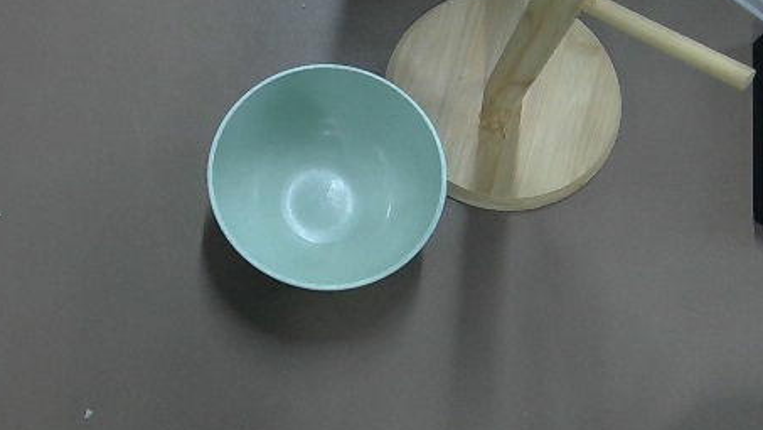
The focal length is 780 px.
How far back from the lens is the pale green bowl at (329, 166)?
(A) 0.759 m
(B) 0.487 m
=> B
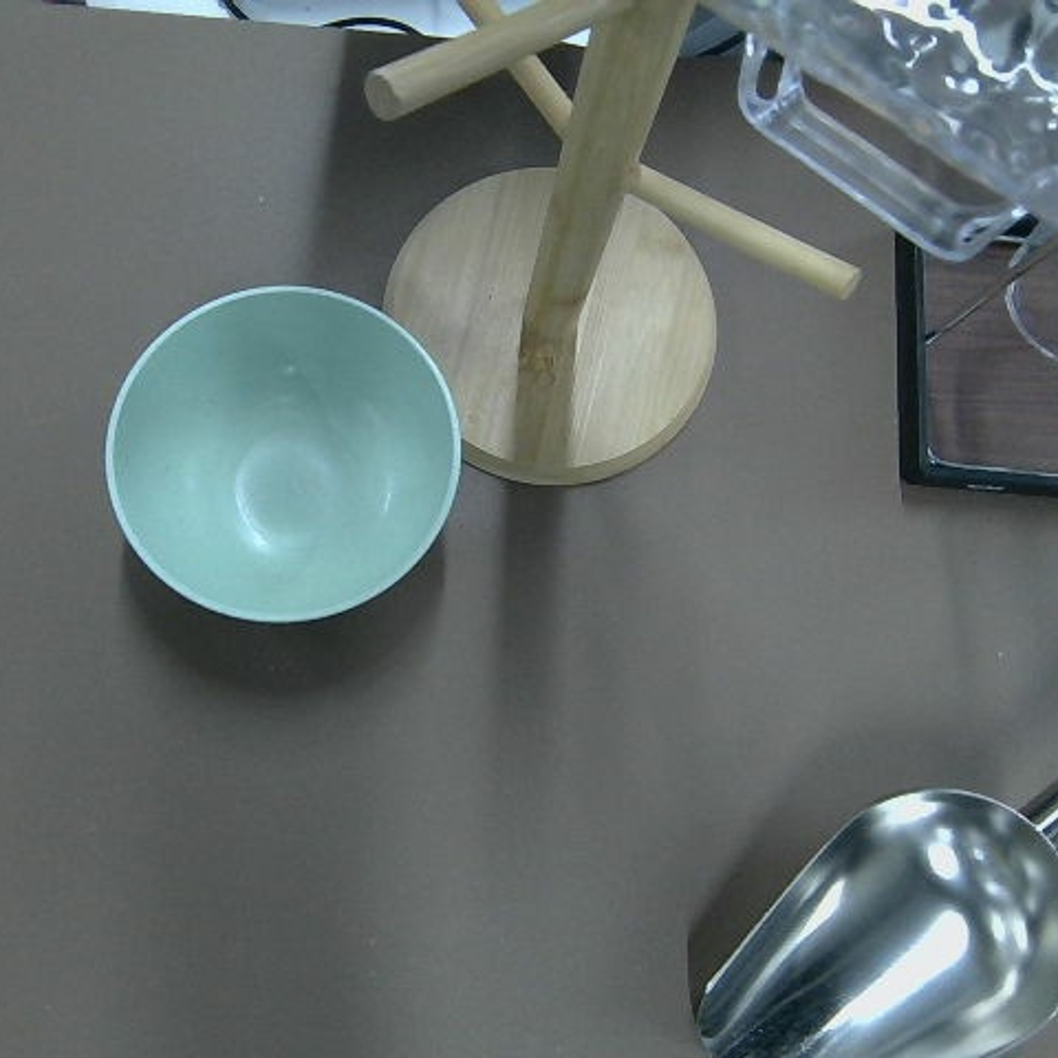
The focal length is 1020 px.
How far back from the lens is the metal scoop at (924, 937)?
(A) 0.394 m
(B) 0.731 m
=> A
